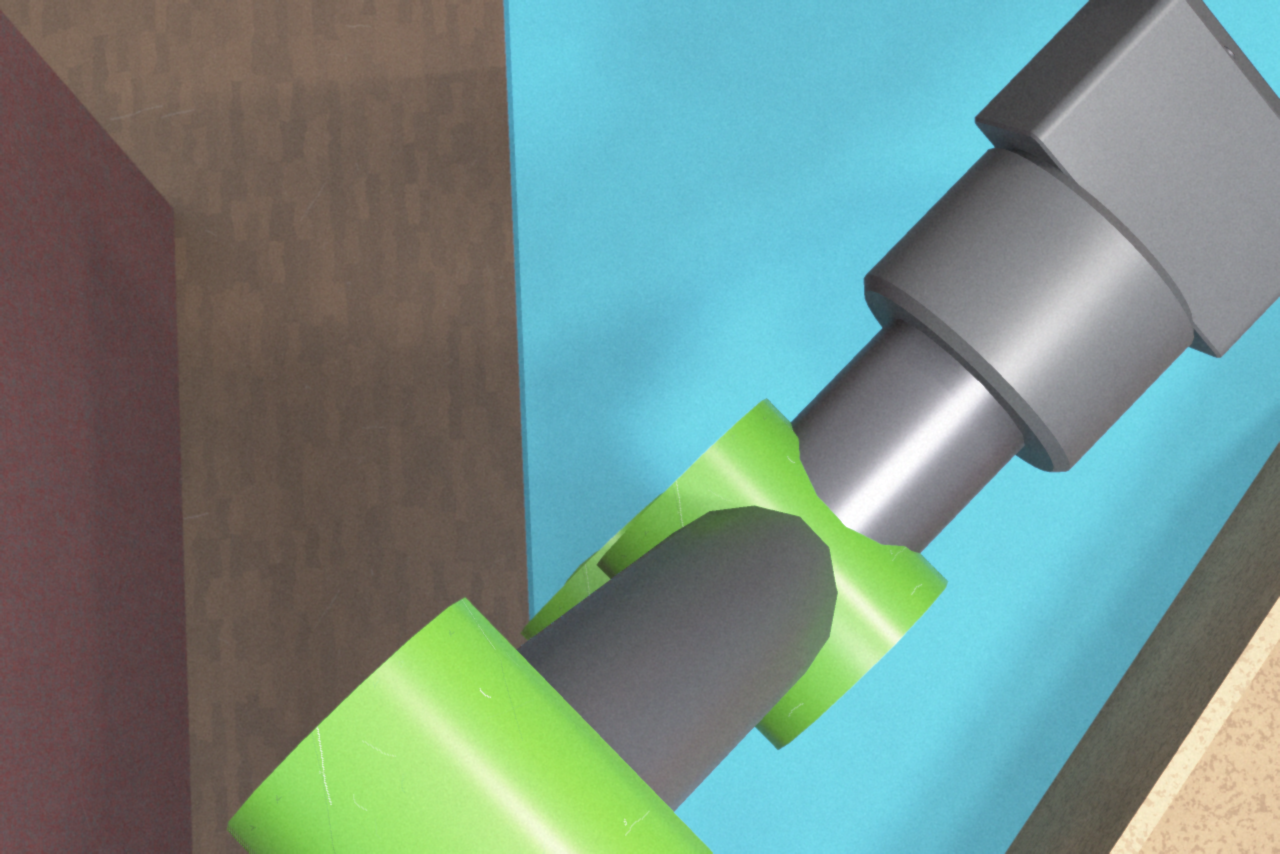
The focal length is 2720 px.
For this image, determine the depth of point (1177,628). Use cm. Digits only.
94.9

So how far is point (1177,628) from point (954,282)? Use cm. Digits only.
30.6

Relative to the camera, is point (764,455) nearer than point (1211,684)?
yes

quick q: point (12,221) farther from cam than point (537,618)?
yes

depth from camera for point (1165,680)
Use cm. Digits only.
90.8

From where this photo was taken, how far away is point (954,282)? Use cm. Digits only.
68.3

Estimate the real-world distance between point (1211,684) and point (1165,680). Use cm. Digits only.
7.4

